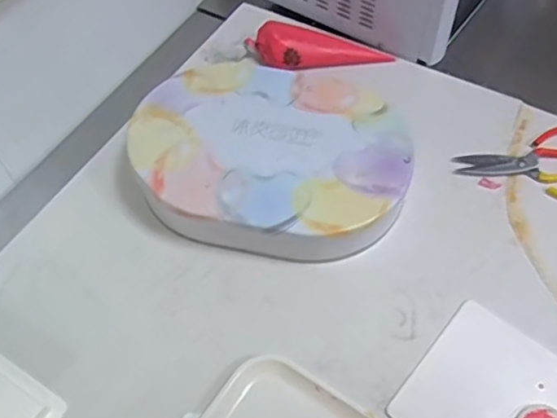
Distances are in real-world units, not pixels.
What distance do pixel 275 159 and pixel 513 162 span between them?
321mm

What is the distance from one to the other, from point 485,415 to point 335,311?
0.620ft

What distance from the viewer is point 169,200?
68.5 cm

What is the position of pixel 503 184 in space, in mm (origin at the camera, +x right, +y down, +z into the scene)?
(292, -32, 759)

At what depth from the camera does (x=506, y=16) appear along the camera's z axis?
3.416ft

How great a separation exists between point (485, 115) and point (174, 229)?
45.8 cm

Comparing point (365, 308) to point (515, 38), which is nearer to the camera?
point (365, 308)

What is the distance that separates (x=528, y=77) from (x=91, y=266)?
83.2 centimetres

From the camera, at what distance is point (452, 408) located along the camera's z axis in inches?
24.03

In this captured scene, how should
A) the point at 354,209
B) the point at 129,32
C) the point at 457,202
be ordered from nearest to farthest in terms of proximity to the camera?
the point at 354,209, the point at 457,202, the point at 129,32

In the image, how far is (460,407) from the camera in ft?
2.004

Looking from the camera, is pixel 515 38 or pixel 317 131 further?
pixel 515 38

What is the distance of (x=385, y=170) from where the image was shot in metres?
0.701

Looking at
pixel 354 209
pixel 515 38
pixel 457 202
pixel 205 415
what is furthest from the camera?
pixel 515 38

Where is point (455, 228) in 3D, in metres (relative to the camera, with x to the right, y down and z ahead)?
(0.220, 0.024, 0.727)

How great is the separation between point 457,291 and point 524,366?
0.106 m

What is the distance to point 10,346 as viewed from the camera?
0.659 meters

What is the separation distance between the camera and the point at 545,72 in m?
1.069

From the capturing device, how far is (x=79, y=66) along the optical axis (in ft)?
2.885

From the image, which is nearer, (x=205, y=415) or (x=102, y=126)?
(x=205, y=415)

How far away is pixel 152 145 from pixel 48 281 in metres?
0.208

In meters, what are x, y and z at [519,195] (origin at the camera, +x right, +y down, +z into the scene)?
(0.310, -0.018, 0.752)

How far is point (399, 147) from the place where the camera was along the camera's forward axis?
71.6 centimetres
